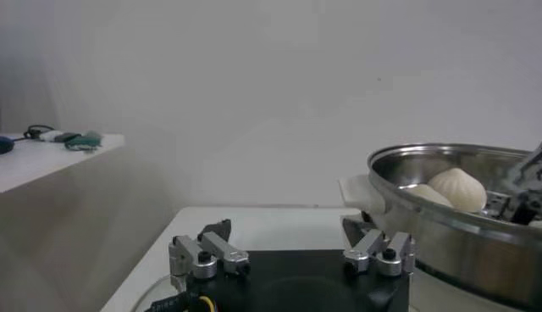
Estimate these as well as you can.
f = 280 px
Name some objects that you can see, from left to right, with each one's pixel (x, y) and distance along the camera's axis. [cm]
black computer mouse: [7, 144]; 47.1 cm
black cable: [33, 131]; 56.7 cm
green object: [91, 141]; 50.8 cm
white steamed bun: [423, 191]; 34.2 cm
white steamed bun: [464, 192]; 38.3 cm
metal steamer pot: [500, 261]; 22.4 cm

